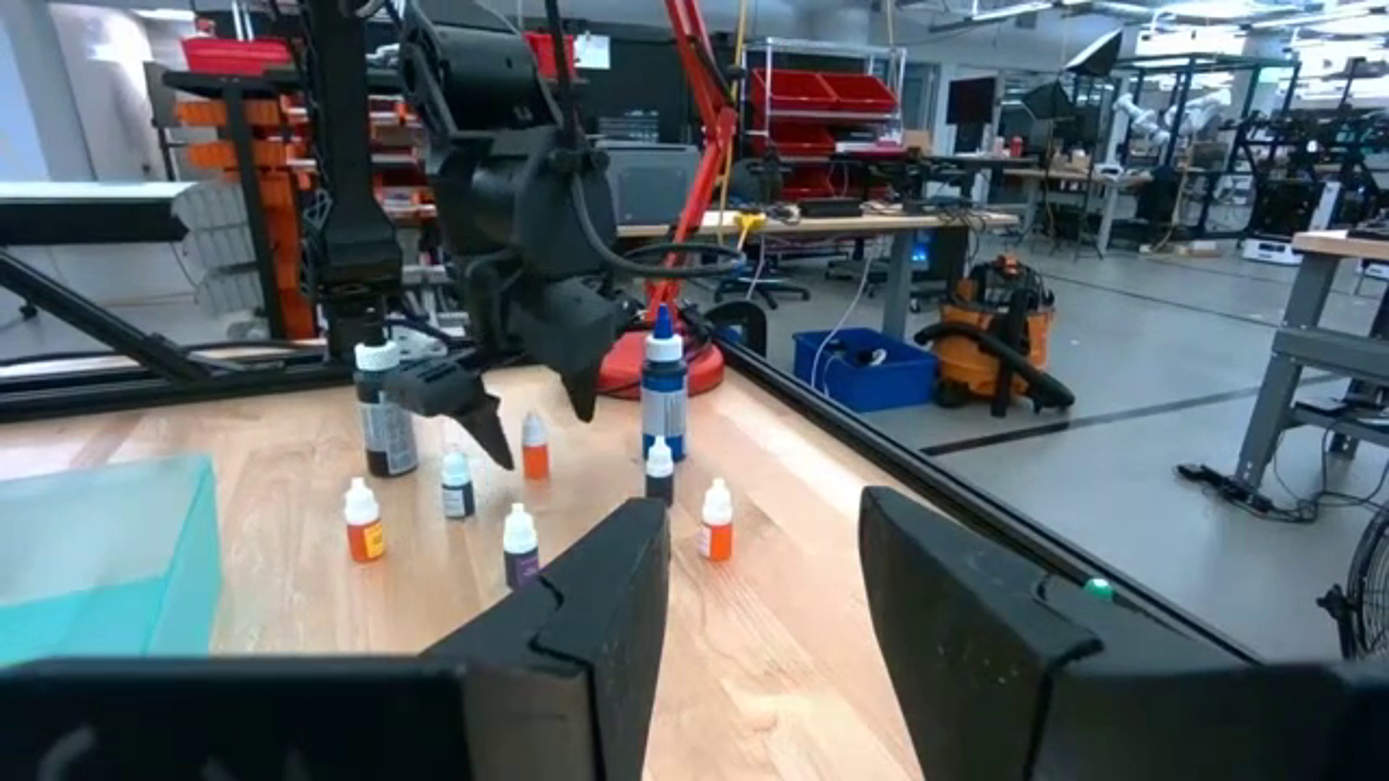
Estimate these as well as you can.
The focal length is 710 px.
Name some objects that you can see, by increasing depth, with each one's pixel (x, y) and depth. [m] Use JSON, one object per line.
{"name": "wooden workbench", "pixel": [771, 667], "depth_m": 0.336}
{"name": "teal plastic container", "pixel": [116, 558], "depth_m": 0.380}
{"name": "blue bottle", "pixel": [665, 369], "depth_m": 0.514}
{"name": "red storage bin", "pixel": [228, 57], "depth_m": 2.202}
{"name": "wooden workbench", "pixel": [901, 228], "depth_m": 2.622}
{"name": "orange vacuum cleaner", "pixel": [990, 339], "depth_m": 2.842}
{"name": "blue plastic bin", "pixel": [906, 378], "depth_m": 2.946}
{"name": "red storage bin", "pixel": [801, 185], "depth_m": 3.333}
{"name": "red storage bin", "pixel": [793, 90], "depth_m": 3.544}
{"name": "red storage bin", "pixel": [801, 139], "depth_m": 3.606}
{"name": "red storage bin", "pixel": [854, 92], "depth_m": 3.670}
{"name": "wooden workbench", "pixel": [1110, 194], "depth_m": 4.952}

